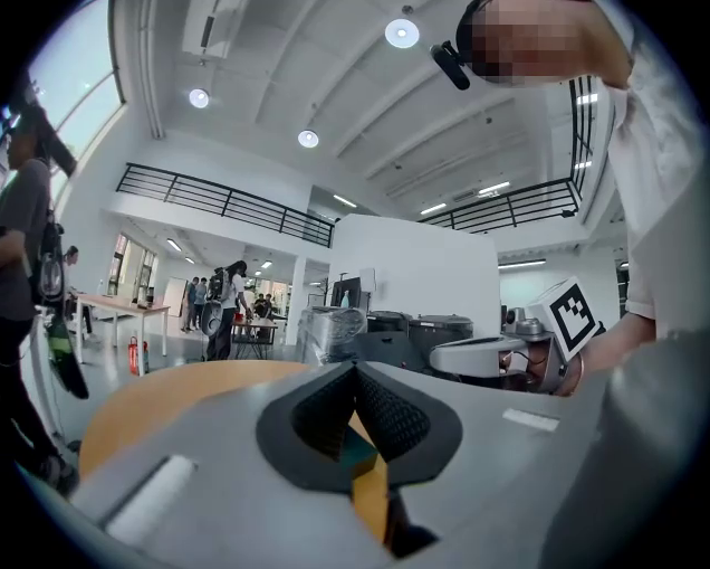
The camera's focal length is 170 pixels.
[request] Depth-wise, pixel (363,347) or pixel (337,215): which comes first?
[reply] pixel (363,347)
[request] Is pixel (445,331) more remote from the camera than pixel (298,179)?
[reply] no
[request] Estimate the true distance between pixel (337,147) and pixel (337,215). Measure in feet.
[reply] 9.0
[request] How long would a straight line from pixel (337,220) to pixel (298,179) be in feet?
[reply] 5.8
